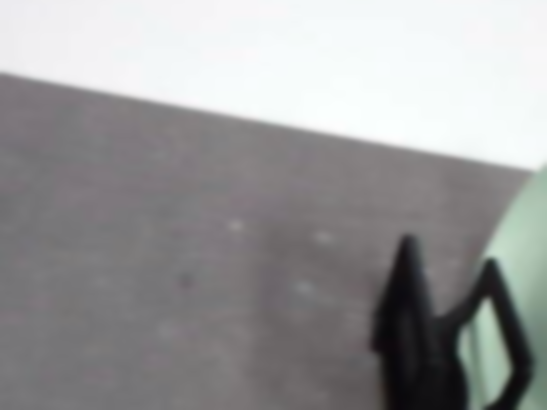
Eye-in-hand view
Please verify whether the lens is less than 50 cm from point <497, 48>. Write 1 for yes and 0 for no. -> 0
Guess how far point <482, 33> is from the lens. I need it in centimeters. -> 74.5
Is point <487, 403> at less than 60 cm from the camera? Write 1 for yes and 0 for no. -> 1
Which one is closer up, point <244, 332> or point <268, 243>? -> point <244, 332>
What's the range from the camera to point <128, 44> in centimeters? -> 75.1
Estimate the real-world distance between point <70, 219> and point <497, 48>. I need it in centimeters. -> 40.9
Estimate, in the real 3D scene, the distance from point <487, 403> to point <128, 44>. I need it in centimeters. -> 45.8
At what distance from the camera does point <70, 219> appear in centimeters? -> 57.2
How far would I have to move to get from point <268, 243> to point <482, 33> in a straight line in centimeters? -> 30.2
